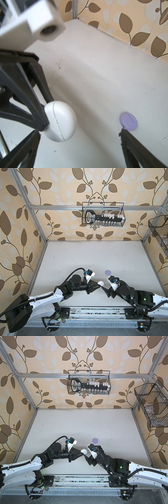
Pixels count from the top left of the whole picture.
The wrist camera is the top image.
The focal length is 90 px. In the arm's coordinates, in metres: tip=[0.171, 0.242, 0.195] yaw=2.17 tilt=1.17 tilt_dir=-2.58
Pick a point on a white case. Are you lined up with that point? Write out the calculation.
White case: pixel (60, 121)
Going straight down, the gripper lands at: (73, 154)
Error right in the picture ≈ -0.021 m
Error up in the picture ≈ 0.015 m
Picture right, in the arm's axes = (cos(yaw), sin(yaw)) = (cos(2.17), sin(2.17)) = (-0.564, 0.826)
Picture up, in the arm's axes = (-sin(yaw), cos(yaw)) = (-0.826, -0.564)
Move = error right * picture right + error up * picture up = -0.021 * (-0.564, 0.826) + 0.015 * (-0.826, -0.564) = (-0.001, -0.026) m
Goal = tip + move = (0.171, 0.242) + (-0.001, -0.026) = (0.170, 0.216) m
Length of the move = sqrt((-0.001)^2 + (-0.026)^2) = 0.026 m
Lined up (within 0.02 m)? 0.026 >= 0.02, so no
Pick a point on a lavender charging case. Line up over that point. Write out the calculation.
Lavender charging case: pixel (128, 121)
Going straight down, the gripper lands at: (73, 154)
Error right in the picture ≈ 0.161 m
Error up in the picture ≈ 0.072 m
Picture right, in the arm's axes = (cos(yaw), sin(yaw)) = (cos(2.17), sin(2.17)) = (-0.564, 0.826)
Picture up, in the arm's axes = (-sin(yaw), cos(yaw)) = (-0.826, -0.564)
Move = error right * picture right + error up * picture up = 0.161 * (-0.564, 0.826) + 0.072 * (-0.826, -0.564) = (-0.150, 0.092) m
Goal = tip + move = (0.171, 0.242) + (-0.150, 0.092) = (0.021, 0.334) m
Length of the move = sqrt((-0.150)^2 + 0.092^2) = 0.176 m
Already lined up (within 0.02 m)? 0.176 >= 0.02, so no
